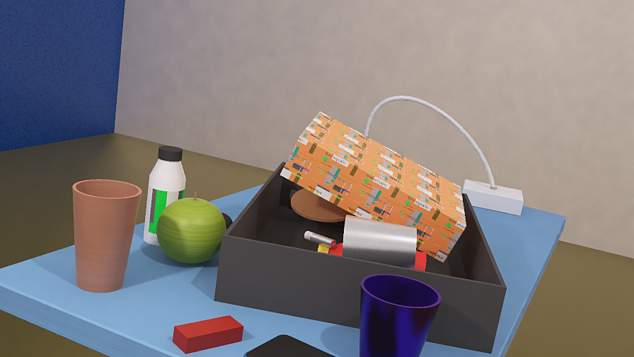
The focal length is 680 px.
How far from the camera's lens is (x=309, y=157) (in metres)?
0.839

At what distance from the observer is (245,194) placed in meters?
1.163

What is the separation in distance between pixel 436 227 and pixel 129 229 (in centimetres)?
36.6

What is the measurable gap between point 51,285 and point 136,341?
0.467 ft

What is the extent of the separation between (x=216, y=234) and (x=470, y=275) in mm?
337

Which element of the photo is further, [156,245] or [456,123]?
[456,123]

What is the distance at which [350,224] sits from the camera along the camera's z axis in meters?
0.765

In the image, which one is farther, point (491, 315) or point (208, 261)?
point (208, 261)

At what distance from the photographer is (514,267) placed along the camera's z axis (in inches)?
39.53

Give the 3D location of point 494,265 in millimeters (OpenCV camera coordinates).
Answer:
(198, 97, 763)

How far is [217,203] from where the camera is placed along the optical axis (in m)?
1.087

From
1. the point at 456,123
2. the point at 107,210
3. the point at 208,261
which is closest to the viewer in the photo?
the point at 107,210

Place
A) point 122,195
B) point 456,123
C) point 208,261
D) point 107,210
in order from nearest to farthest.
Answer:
1. point 107,210
2. point 122,195
3. point 208,261
4. point 456,123

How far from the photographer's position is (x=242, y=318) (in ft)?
2.323

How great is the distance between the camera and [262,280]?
0.727m

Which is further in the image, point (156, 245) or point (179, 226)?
point (156, 245)

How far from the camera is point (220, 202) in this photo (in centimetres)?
109.3

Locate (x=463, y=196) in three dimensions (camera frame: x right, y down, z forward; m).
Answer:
(0.233, 0.029, 1.080)

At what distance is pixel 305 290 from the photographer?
2.375 feet

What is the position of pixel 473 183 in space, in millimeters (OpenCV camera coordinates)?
(315, 9, 1375)

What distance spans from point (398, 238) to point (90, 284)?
0.333 metres

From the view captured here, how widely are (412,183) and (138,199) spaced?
0.356m

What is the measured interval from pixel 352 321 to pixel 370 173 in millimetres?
196
